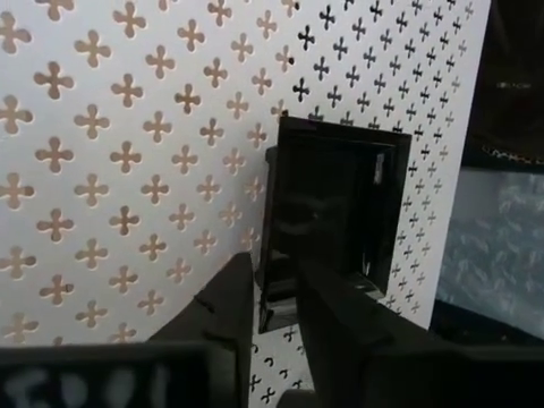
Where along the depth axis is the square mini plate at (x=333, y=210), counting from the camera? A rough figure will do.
13 centimeters
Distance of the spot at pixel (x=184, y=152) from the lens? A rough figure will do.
10 centimeters
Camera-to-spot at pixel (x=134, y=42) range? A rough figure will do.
8 centimeters
